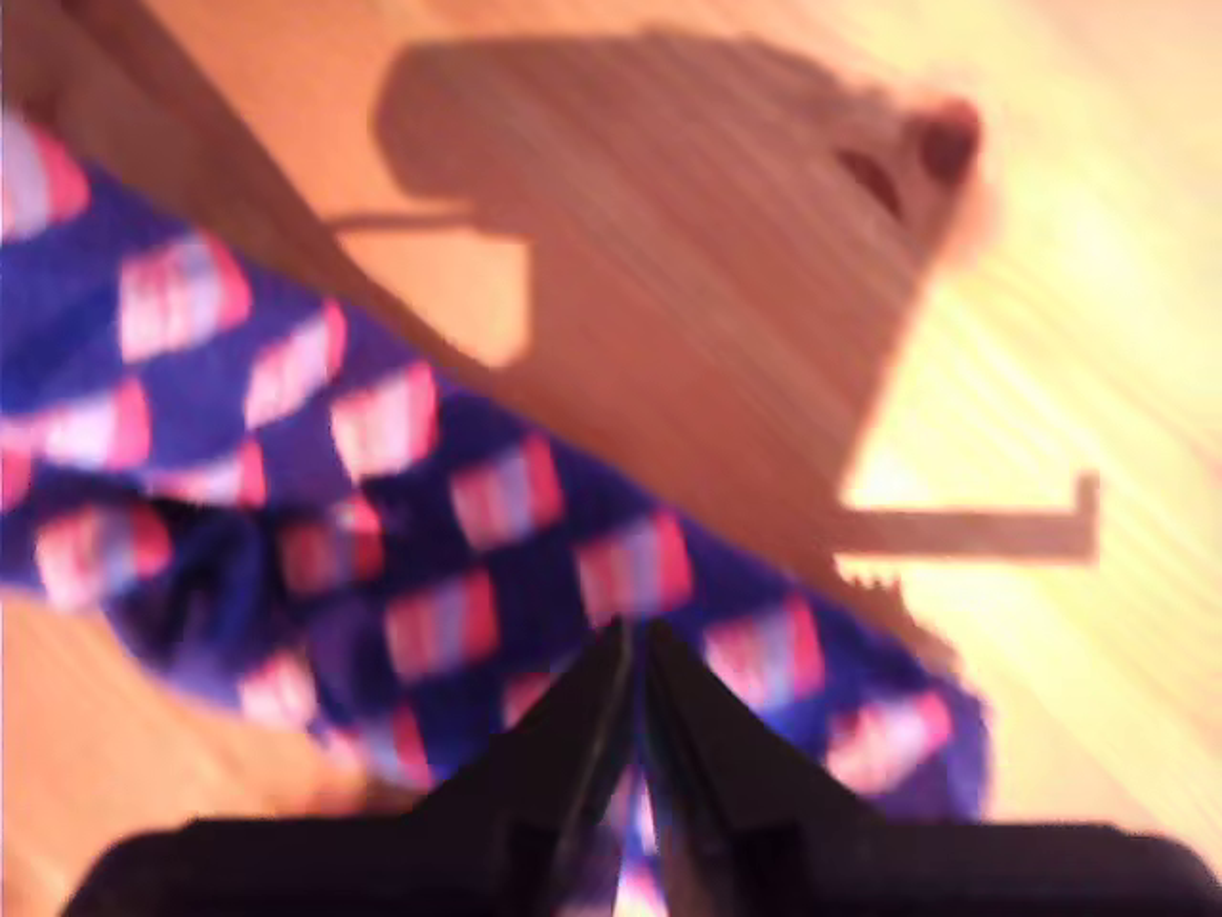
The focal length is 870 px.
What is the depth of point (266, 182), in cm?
18.4
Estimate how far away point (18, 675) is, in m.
0.20
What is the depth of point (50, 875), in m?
0.20
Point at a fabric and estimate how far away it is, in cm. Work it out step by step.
Pixel: (476, 556)
Endpoints: (326, 748), (519, 418)
Span in pixels = sqrt((519 - 326)^2 + (748 - 418)^2) = 382 px
True span: about 7.3 cm
Distance = focal length * true span / span in pixels = 870 * 7.3 / 382 = 16.6 cm
